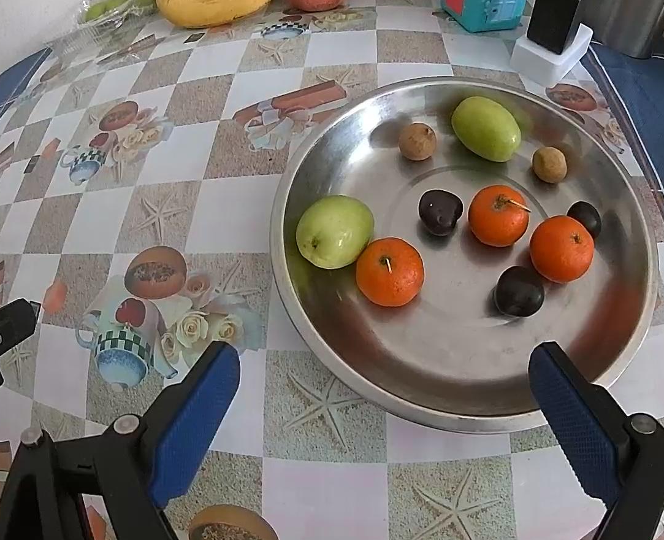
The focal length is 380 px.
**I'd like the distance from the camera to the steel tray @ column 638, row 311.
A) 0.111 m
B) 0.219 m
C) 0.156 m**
C)

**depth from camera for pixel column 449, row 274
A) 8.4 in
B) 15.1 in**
A)

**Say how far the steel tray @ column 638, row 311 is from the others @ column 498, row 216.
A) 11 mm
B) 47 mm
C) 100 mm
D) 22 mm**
C)

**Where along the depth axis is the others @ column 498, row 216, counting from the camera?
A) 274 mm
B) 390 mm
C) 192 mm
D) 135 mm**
C)

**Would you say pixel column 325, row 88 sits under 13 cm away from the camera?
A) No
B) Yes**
A)

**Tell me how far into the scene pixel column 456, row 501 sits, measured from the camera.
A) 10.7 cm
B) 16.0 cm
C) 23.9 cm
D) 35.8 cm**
B)

